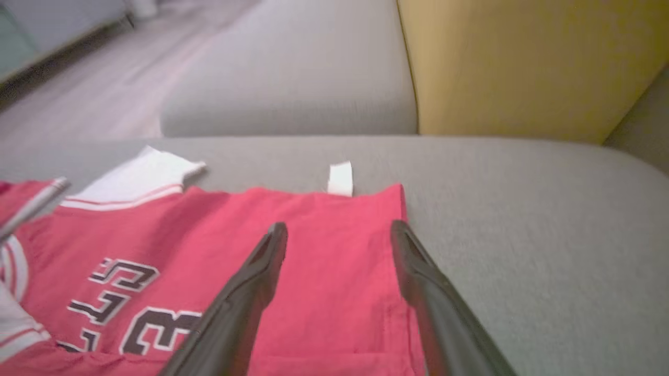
**What's the depth to pixel (107, 235)? Round it. Answer in a sentence.**
The distance between the lens and pixel (107, 235) is 26 cm.

**Check whether the distance from the camera to pixel (552, 207) is below 10 cm. Write 1 for yes and 0 for no.**
0

**How far into the scene is pixel (76, 59), counting from the camera? Round it. Answer in a sentence.**
The camera's distance to pixel (76, 59) comes out to 194 cm.

